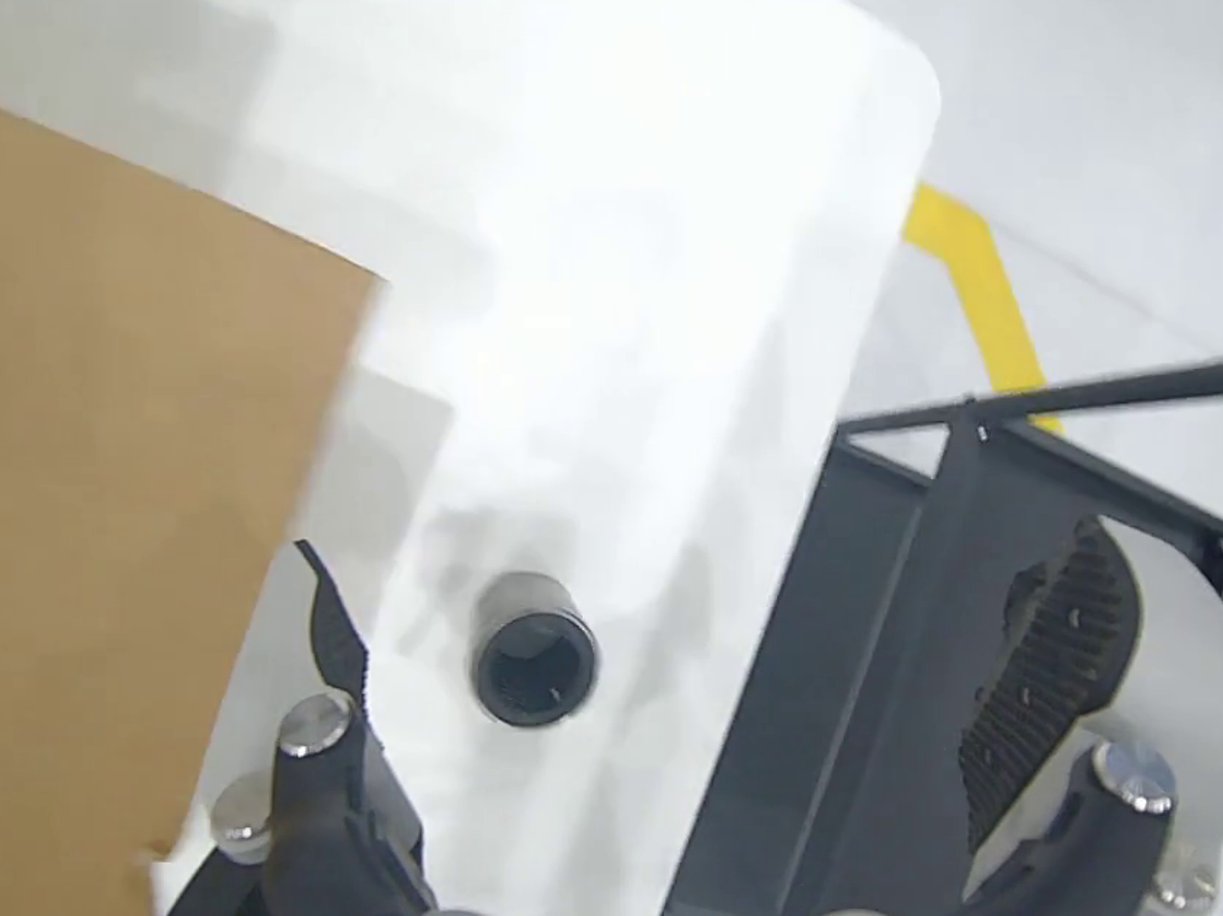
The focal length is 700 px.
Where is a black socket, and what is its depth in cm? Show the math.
Position in the image: (536, 669)
Edge pixels: (471, 651), (597, 651)
Apparent size = 597 - 471 = 126 px
True size ≈ 4.7 cm
Distance = focal length · true size / apparent size = 700 · 4.7 / 126 = 26.1 cm
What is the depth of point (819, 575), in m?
0.913
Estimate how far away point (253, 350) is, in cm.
15.1
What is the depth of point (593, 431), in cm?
33.0
